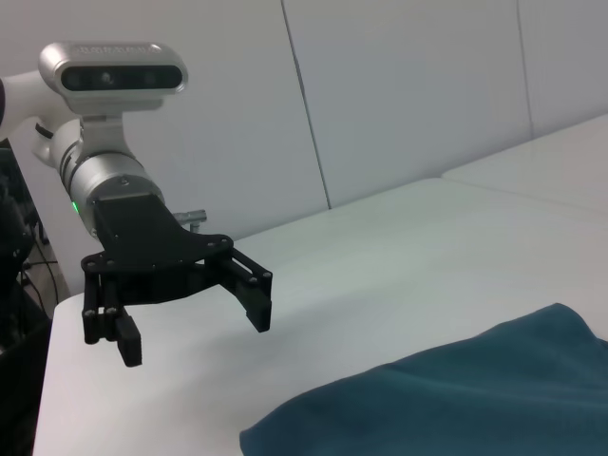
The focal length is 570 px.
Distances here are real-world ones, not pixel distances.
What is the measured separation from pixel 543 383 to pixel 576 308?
11.2 centimetres

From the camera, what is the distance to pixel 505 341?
410mm

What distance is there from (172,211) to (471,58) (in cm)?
52.2

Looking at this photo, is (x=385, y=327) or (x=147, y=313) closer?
(x=385, y=327)

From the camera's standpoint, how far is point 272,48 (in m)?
0.805

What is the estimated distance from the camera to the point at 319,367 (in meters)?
0.456

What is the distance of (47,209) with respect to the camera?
0.775 m

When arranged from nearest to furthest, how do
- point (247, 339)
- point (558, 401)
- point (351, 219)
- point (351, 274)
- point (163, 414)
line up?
point (558, 401)
point (163, 414)
point (247, 339)
point (351, 274)
point (351, 219)

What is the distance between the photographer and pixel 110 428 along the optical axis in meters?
0.443

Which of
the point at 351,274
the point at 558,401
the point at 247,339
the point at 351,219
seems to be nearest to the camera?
the point at 558,401

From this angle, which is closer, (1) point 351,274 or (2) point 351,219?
(1) point 351,274

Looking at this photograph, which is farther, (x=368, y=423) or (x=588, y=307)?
(x=588, y=307)

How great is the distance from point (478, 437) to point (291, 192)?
588mm

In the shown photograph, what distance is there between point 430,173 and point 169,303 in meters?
0.484

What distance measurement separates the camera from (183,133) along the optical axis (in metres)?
0.795

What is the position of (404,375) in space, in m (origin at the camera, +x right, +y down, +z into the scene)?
(0.065, 0.100, 0.397)

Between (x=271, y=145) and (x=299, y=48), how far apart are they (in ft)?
0.465

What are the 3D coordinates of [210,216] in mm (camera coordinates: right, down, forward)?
(-145, -21, 839)

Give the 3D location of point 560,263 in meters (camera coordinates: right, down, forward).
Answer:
(0.227, 0.030, 0.526)

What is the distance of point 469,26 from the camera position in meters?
0.901

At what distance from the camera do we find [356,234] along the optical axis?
29.42 inches

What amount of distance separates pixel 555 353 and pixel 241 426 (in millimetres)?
219

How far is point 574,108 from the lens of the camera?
3.314 feet
